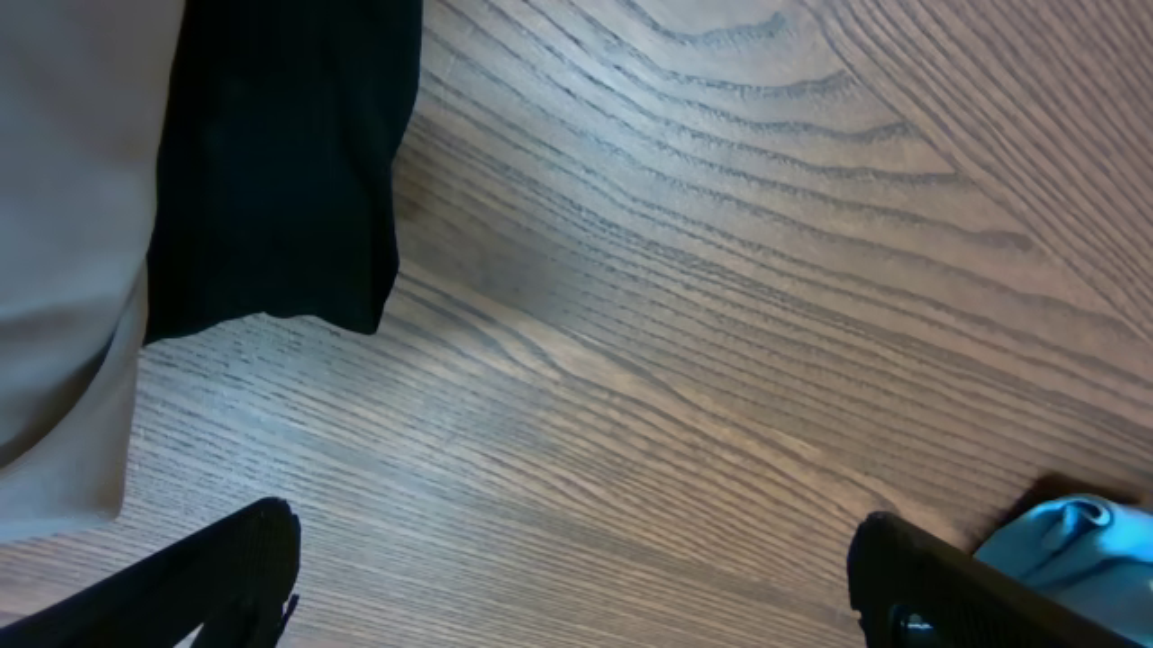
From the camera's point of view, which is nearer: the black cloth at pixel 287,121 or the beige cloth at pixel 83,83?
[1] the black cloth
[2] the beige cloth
[2] the beige cloth
